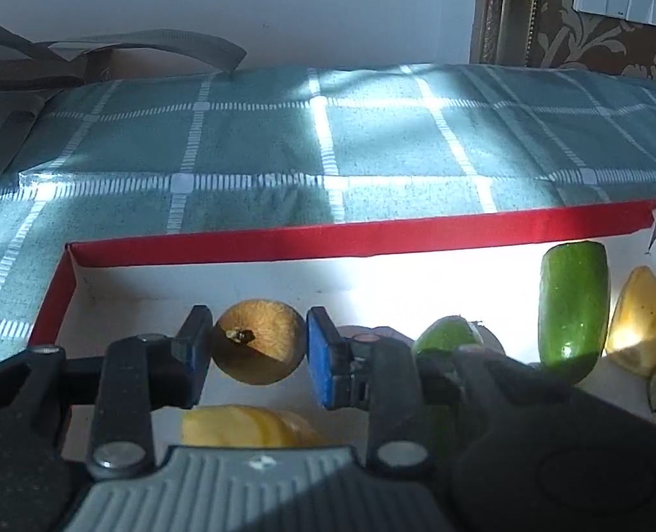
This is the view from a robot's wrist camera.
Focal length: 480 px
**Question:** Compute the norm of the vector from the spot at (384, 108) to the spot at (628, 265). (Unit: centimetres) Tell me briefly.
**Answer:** Looks like 21.0 cm.

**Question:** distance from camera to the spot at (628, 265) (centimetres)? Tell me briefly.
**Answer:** Depth: 22.5 cm.

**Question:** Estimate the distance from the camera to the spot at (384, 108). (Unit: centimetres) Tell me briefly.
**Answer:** Estimated at 34.7 cm.

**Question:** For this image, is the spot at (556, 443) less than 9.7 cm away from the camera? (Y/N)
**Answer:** Y

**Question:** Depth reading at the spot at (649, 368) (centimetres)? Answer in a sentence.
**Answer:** The spot at (649, 368) sits about 17.4 cm away.

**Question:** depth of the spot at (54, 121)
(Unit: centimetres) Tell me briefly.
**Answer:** Roughly 31.5 cm from the viewpoint.

